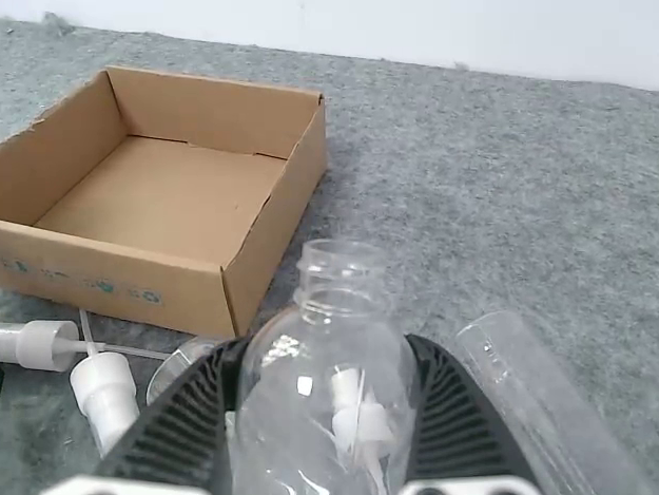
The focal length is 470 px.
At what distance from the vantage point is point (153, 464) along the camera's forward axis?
81mm

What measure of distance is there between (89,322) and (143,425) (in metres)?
0.183

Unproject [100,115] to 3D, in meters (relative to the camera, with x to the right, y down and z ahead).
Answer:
(-0.157, -0.091, 0.333)

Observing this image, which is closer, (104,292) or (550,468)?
(550,468)

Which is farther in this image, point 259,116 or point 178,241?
point 259,116

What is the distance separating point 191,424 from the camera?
9.2 centimetres

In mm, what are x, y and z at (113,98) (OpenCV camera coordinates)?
(-152, -105, 342)

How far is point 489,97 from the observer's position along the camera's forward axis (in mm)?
391

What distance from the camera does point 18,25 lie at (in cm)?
51.7

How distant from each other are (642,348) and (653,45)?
27.7 cm

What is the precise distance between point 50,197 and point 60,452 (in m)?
0.167

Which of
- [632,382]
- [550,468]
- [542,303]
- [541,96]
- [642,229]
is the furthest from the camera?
[541,96]

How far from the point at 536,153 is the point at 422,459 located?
30.4cm

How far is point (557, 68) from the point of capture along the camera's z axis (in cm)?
40.7

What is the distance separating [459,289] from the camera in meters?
0.257

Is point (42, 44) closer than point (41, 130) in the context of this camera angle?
No

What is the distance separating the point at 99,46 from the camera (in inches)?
18.65

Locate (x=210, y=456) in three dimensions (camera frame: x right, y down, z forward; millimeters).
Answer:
(-21, 37, 86)

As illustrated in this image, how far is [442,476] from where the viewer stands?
8.1 cm

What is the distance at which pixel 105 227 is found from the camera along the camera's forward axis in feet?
0.970

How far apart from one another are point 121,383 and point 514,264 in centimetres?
21.0

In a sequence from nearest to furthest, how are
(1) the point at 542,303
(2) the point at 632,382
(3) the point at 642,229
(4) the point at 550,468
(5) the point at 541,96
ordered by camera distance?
(4) the point at 550,468 < (2) the point at 632,382 < (1) the point at 542,303 < (3) the point at 642,229 < (5) the point at 541,96

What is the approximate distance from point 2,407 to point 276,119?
0.722 feet
